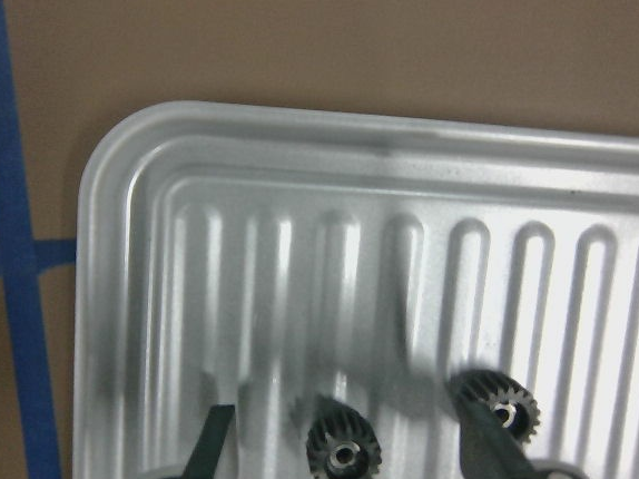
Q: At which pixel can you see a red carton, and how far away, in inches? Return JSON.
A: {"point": null, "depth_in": null}
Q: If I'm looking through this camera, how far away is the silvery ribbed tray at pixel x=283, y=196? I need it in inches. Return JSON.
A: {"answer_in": 6.0}
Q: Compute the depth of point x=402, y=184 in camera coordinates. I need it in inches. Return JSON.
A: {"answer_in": 6.1}
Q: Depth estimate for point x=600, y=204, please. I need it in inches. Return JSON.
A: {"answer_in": 6.4}
